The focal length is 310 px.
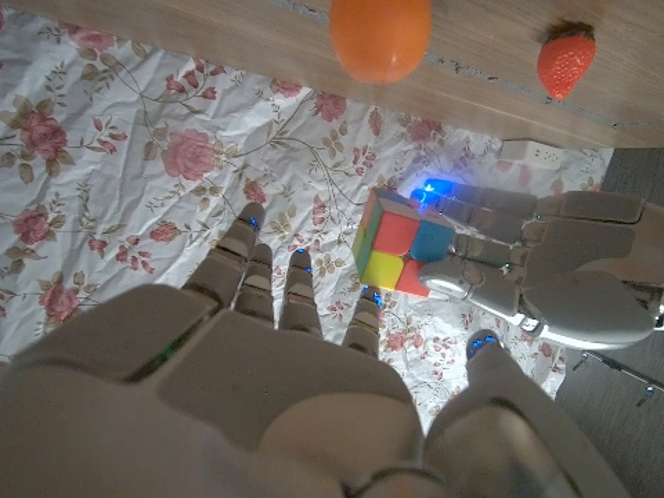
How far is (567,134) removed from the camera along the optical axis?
629 millimetres

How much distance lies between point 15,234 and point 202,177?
277 mm

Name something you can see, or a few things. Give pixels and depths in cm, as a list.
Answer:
- cube (397, 249): 19.1 cm
- orange (379, 33): 21.1 cm

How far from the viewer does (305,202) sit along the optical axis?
610 mm

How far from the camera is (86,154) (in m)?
0.489

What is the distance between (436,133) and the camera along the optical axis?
0.687 metres

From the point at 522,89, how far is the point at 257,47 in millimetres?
361

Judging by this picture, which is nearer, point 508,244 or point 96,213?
point 508,244

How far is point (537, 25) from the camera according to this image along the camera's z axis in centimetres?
27.2

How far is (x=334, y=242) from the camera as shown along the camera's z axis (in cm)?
64.6

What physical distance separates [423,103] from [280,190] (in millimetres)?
298

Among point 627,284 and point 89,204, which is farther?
point 89,204

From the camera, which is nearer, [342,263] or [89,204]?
[89,204]

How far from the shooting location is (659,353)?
1.456 m

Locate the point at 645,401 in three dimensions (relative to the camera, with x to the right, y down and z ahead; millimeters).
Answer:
(1544, 697, 1462)

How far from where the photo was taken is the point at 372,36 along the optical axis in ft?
0.699

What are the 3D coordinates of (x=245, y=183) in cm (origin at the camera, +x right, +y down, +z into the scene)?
(-15.9, -11.1, 58.0)

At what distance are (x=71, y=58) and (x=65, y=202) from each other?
19.1cm
